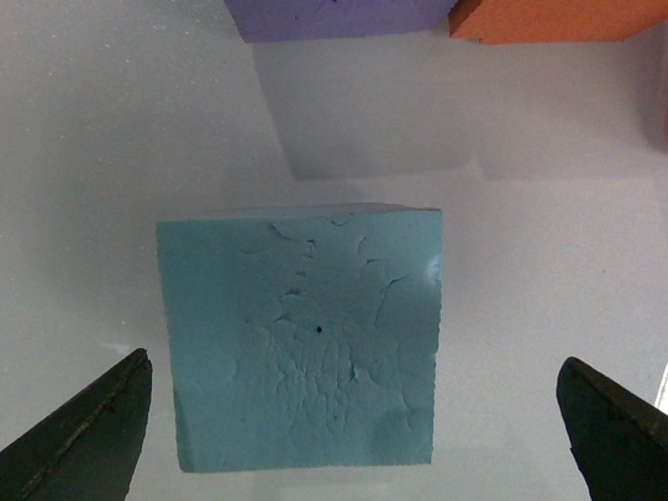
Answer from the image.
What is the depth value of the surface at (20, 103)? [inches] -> 6.1 in, roughly.
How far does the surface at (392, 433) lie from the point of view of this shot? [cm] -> I'd say 11.1 cm.
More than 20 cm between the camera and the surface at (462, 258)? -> No
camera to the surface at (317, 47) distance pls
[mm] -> Somewhere near 159 mm.
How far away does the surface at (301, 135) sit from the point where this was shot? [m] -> Depth: 0.163 m.
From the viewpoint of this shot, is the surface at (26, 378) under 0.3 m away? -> Yes
